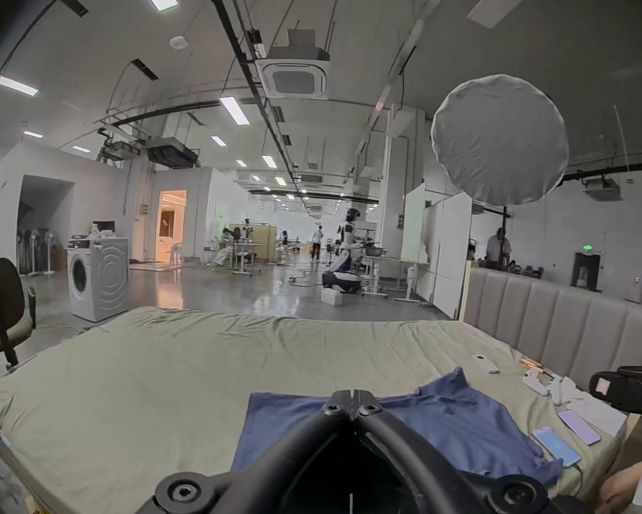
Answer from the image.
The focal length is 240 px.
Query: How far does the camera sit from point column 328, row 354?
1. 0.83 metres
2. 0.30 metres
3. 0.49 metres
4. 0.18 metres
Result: 1
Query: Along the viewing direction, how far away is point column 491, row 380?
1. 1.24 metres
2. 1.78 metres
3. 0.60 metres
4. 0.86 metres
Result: 3
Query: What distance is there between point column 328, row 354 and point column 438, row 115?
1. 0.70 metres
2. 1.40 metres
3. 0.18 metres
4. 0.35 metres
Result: 2
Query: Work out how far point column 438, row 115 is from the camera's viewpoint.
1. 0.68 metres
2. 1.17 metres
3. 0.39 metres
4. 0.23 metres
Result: 2
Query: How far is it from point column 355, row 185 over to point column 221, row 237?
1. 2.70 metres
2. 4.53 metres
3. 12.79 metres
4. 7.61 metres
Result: 2
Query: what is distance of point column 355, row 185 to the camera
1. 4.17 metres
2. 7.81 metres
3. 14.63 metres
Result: 2
